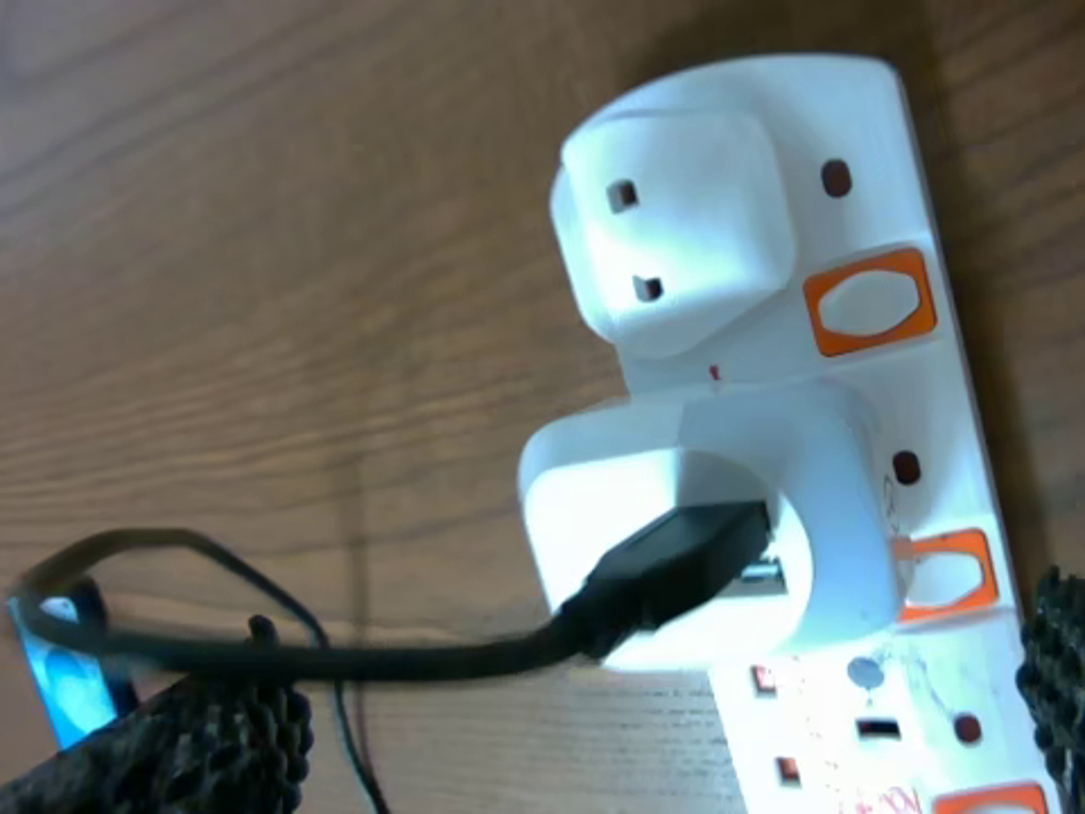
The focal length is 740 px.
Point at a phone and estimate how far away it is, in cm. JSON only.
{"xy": [87, 693], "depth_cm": 35.0}
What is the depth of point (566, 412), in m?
0.20
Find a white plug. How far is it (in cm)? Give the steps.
Pixel: (679, 245)
Endpoints: (650, 113), (699, 343)
Size in pixels = sqrt((699 - 650)**2 + (343 - 113)**2) = 235 px
True size ~ 4.4 cm
Depth = focal length * true size / size in pixels = 740 * 4.4 / 235 = 13.9 cm
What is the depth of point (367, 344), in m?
0.22
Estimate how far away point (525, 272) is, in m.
0.19
